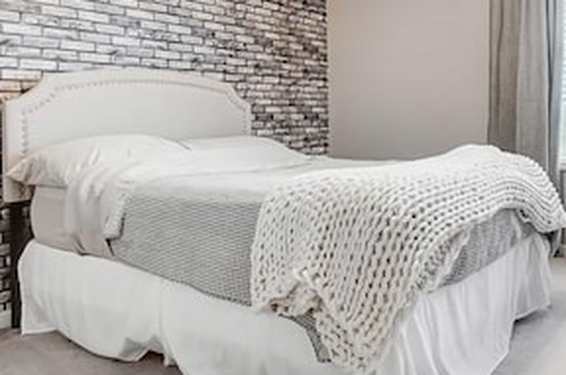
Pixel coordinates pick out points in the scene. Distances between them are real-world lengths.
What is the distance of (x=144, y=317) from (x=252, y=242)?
0.73 meters

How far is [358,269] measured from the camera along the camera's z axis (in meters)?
1.69

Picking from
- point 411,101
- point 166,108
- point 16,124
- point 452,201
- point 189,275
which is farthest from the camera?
point 411,101

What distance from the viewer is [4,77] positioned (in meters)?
3.02

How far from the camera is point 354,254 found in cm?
171

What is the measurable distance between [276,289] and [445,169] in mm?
750

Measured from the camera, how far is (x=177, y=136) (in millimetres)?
3632

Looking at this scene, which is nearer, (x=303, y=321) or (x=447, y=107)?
(x=303, y=321)

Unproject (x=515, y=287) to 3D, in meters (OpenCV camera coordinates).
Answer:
(1.00, 0.44, 2.47)

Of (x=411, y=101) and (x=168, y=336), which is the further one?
(x=411, y=101)

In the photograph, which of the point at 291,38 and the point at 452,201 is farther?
the point at 291,38

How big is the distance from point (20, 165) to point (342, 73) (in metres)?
2.52

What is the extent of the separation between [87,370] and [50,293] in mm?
512

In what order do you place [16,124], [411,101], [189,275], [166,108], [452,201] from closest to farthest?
[452,201]
[189,275]
[16,124]
[166,108]
[411,101]

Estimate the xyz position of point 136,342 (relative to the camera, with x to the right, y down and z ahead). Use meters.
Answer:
(-0.53, 0.58, 2.57)

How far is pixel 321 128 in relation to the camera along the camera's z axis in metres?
4.79

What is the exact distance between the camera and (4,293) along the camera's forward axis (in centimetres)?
318

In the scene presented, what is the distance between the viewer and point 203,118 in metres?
3.77

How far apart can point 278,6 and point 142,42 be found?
3.90 ft

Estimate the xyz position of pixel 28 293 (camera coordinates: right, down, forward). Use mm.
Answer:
(-1100, 447, 3086)

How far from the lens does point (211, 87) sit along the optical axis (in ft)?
12.5

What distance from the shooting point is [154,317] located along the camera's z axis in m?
2.47

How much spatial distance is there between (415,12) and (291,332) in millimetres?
2977
